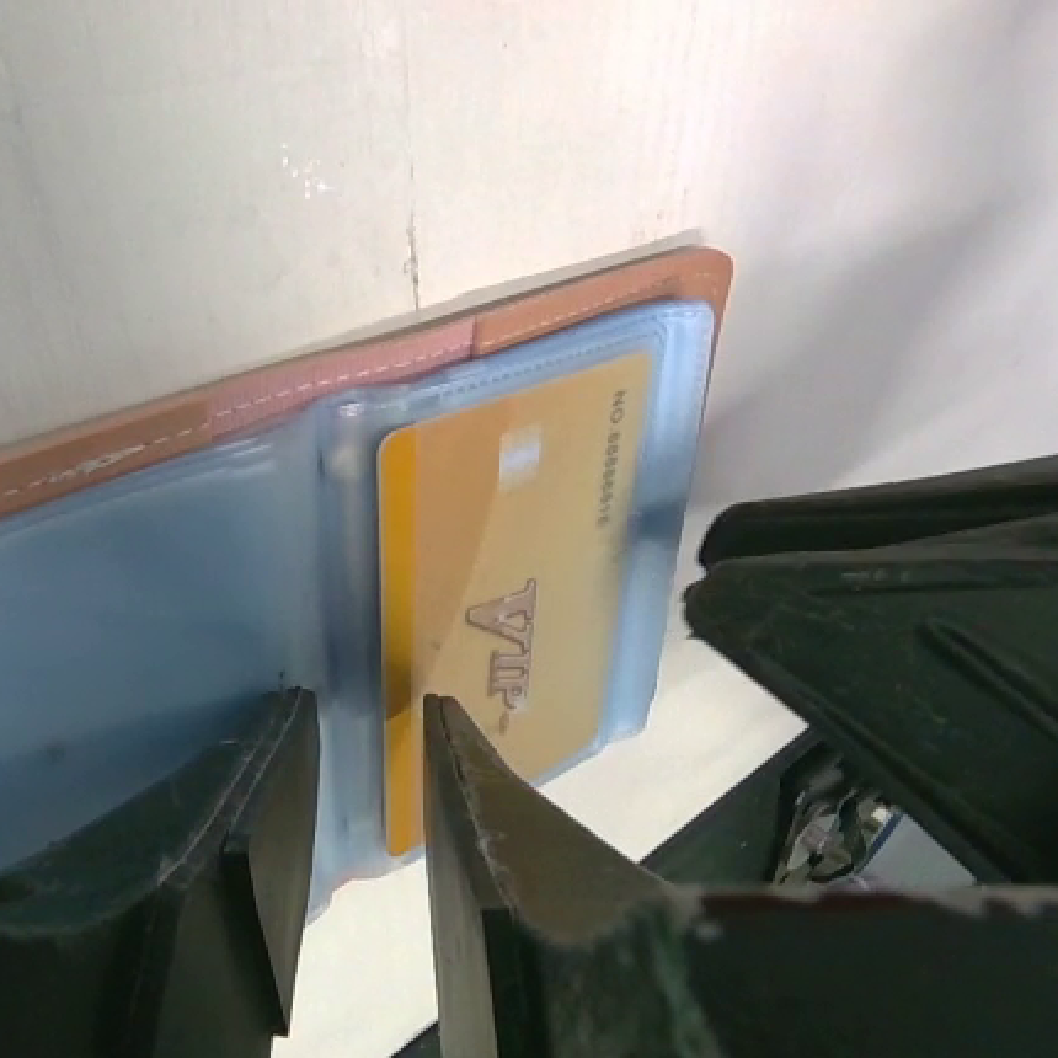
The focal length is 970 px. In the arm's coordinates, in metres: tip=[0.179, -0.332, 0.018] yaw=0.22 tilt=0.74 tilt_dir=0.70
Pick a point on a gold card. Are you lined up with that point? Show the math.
Gold card: at (505, 498)
Spot straight below the gripper: (350, 694)
Gap right in the image: about 0.029 m
Gap up in the image: about 0.025 m
Image right, in the arm's axes = (cos(yaw), sin(yaw)) = (cos(0.22), sin(0.22)) = (0.976, 0.218)
Image up, in the arm's axes = (-sin(yaw), cos(yaw)) = (-0.218, 0.976)
Move = gap right * image right + gap up * image up = 0.029 * (0.976, 0.218) + 0.025 * (-0.218, 0.976) = (0.023, 0.031) m
New position = tip + move = (0.179, -0.332) + (0.023, 0.031) = (0.202, -0.301) m
Length of the move = sqrt(0.023^2 + 0.031^2) = 0.039 m
Lined up (within 0.02 m)? 0.039 >= 0.02, so no
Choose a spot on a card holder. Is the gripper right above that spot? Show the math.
Card holder: at (33, 665)
Spot straight below the gripper: (350, 694)
Gap right in the image: about -0.045 m
Gap up in the image: about 0.027 m
Image right, in the arm's axes = (cos(yaw), sin(yaw)) = (cos(0.22), sin(0.22)) = (0.976, 0.218)
Image up, in the arm's axes = (-sin(yaw), cos(yaw)) = (-0.218, 0.976)
Move = gap right * image right + gap up * image up = -0.045 * (0.976, 0.218) + 0.027 * (-0.218, 0.976) = (-0.050, 0.017) m
New position = tip + move = (0.179, -0.332) + (-0.050, 0.017) = (0.129, -0.315) m
Length of the move = sqrt((-0.050)^2 + 0.017^2) = 0.053 m
Lined up (within 0.02 m)? 0.053 >= 0.02, so no
